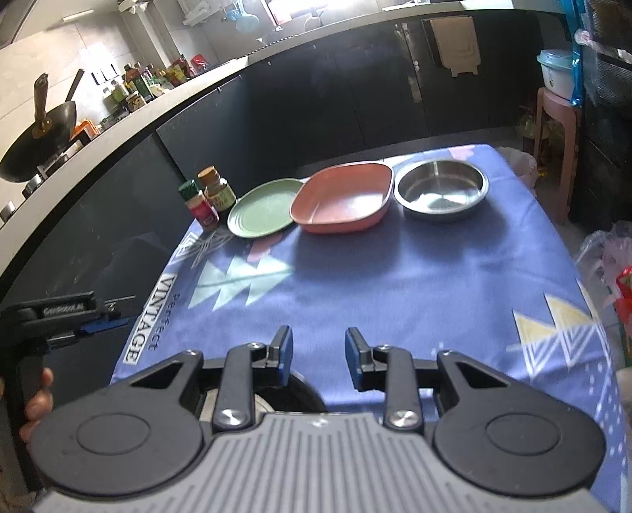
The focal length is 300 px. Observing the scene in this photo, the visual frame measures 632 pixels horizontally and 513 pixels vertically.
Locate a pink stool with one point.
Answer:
(569, 141)

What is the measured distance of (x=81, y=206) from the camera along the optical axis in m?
0.431

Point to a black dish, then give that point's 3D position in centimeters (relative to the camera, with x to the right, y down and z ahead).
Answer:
(308, 395), at (-0.5, 9.7, 19.0)

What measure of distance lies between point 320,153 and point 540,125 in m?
1.080

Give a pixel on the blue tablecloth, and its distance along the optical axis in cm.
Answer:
(395, 284), 29.2 cm

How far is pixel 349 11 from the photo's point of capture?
1287 millimetres

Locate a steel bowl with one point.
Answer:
(441, 189)

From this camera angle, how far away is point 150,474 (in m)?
0.034

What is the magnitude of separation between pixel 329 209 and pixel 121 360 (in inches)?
15.19

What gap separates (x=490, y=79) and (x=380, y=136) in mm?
642

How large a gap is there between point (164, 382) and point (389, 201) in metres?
0.323

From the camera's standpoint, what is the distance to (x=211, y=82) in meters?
0.857

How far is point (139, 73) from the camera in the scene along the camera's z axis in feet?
3.001

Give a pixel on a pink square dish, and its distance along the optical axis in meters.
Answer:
[344,199], 0.429 meters

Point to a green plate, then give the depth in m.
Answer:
(262, 209), 0.494 m

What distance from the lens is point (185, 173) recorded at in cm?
73.6

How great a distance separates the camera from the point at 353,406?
0.711 feet

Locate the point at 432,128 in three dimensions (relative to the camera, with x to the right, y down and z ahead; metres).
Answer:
(0.574, -0.637, 1.287)

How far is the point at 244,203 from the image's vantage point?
51.2 cm

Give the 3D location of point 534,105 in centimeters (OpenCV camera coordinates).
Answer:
(86.1, -60.5, 81.3)

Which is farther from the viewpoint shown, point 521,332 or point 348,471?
point 521,332

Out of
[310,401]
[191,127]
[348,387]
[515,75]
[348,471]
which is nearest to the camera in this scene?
[348,471]

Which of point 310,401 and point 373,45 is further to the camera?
point 373,45
